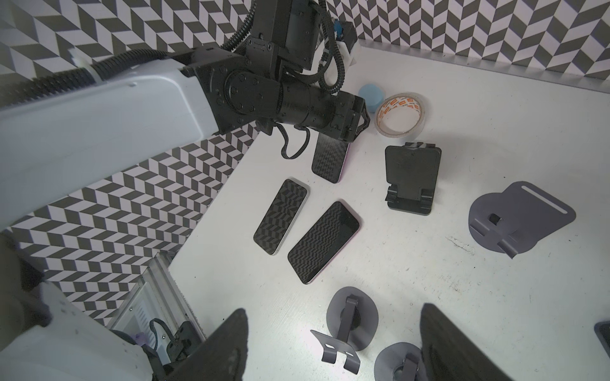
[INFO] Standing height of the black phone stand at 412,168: 11.4 cm.
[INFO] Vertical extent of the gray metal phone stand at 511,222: 11.0 cm.
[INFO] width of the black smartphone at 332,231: 6.7 cm.
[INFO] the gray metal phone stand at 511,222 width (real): 6.5 cm.
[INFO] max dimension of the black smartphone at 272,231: 14.5 cm.
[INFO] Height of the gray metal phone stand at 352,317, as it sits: 7.3 cm.
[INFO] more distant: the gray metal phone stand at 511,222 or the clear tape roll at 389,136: The clear tape roll.
